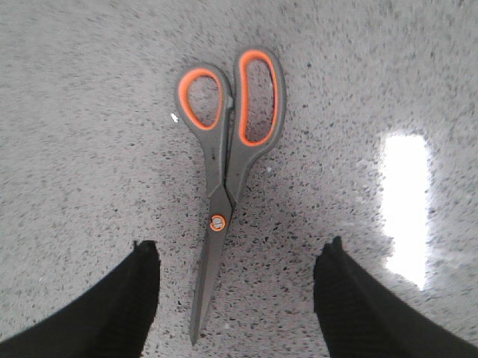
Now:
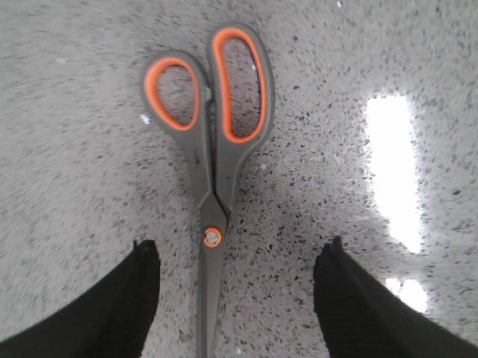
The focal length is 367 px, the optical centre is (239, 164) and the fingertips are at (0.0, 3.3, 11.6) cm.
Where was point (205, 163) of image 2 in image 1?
[219, 160]
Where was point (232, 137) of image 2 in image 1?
[245, 141]
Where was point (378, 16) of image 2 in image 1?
[381, 55]
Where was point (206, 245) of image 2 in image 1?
[211, 228]
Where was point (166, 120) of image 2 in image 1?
[191, 120]
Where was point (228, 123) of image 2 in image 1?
[244, 128]
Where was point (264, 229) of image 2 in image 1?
[262, 223]
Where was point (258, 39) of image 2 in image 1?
[278, 62]
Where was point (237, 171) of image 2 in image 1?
[245, 169]
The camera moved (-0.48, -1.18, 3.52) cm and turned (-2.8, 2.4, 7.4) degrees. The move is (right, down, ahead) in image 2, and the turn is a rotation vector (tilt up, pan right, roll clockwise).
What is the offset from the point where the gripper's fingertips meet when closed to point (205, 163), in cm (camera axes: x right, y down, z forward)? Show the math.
Match in image 1: (219, 160)
Lens distortion: small
Without the rotation = (219, 160) rotated by (2.8, -2.4, -7.4) degrees = (202, 146)
Disparity in y = 146 - 163 = -17 px
Pixels from centre = 146 - 164 = -18 px
Depth = (focal length × move down - pixels from centre × move ahead) / disparity = (367 × (-1.18) - (-18) × 3.52) / (-17) = (-433.06 - (-63.36)) / (-17) = -369.7 / (-17) = 21.7 cm
Right of the camera = (x - centre x) × depth / focal length = (205 - 239) × 21.7 / 367 = -2.0 cm
Down from the camera = (y - centre y) × depth / focal length = (163 - 164) × 21.7 / 367 = -0.1 cm
Offset = (right, down, depth) - fingertips = (-2.0, -0.1, 21.7) - (0.0, 3.3, 11.6) = (-2.0, -3.4, 10.1) cm
Would closing now pinch that exact spot? no
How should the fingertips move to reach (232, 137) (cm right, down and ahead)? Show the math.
Match in image 1: (245, 141)
Lens distortion: small
Without the rotation = (245, 141) rotated by (2.8, -2.4, -7.4) degrees = (225, 123)
Disparity in y = 123 - 137 = -14 px
Pixels from centre = 123 - 164 = -41 px
Depth = (focal length × move down - pixels from centre × move ahead) / disparity = (367 × (-1.18) - (-41) × 3.52) / (-14) = (-433.06 - (-144.32)) / (-14) = -288.74 / (-14) = 20.6 cm
Right of the camera = (x - centre x) × depth / focal length = (232 - 239) × 20.6 / 367 = -0.4 cm
Down from the camera = (y - centre y) × depth / focal length = (137 - 164) × 20.6 / 367 = -1.5 cm
Offset = (right, down, depth) - fingertips = (-0.4, -1.5, 20.6) - (0.0, 3.3, 11.6) = (-0.4, -4.8, 9.0) cm
Would closing now pinch that exact spot? no
